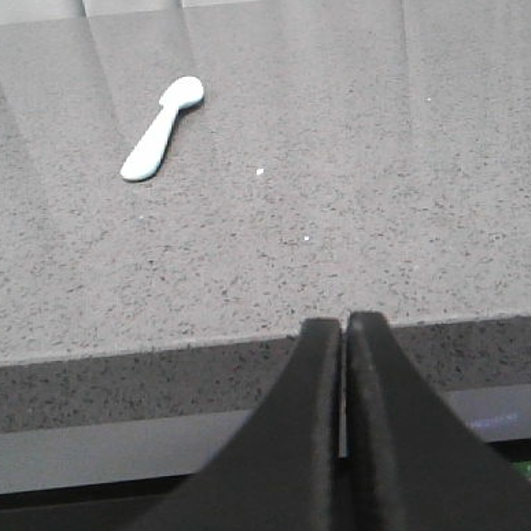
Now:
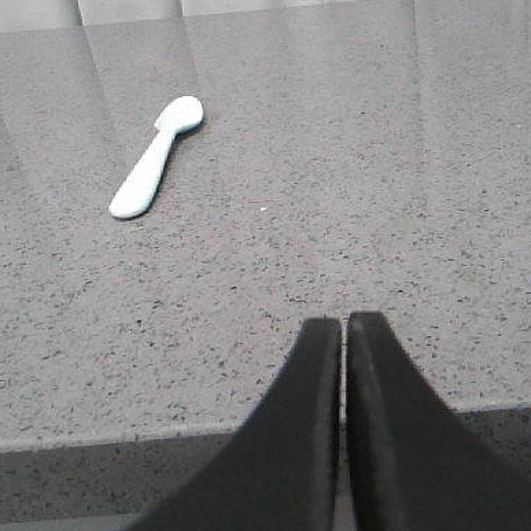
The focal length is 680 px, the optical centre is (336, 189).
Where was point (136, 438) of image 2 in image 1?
[152, 349]
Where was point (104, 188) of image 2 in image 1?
[115, 156]
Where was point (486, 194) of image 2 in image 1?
[459, 157]
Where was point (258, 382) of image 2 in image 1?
[256, 305]
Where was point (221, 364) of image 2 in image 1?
[224, 292]
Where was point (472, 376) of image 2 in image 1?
[438, 297]
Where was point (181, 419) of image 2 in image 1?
[191, 333]
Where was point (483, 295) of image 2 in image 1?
[451, 236]
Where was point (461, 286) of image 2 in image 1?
[433, 229]
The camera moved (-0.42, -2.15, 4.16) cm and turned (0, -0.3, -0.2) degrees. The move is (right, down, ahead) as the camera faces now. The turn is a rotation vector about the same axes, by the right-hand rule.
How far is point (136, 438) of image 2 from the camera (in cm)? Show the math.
Match in image 1: (152, 349)
Lens distortion: small
Without the rotation = (152, 349) rotated by (0, 0.3, 0.2) degrees = (155, 348)
Disparity in y = 348 - 438 = -90 px
Pixels from centre = 348 - 189 = 159 px
Depth = (focal length * move down - pixels from centre * move ahead) / disparity = (680 * (-2.15) - 159 * 4.16) / (-90) = (-1462 - 661.44) / (-90) = -2123.44 / (-90) = 23.6 cm
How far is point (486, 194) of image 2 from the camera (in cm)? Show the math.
Match in image 1: (459, 157)
Lens distortion: small
Without the rotation = (459, 157) rotated by (0, 0.3, 0.2) degrees = (463, 157)
Disparity in y = 157 - 194 = -37 px
Pixels from centre = 157 - 189 = -32 px
Depth = (focal length * move down - pixels from centre * move ahead) / disparity = (680 * (-2.15) - (-32) * 4.16) / (-37) = (-1462 - (-133.12)) / (-37) = -1328.88 / (-37) = 35.9 cm
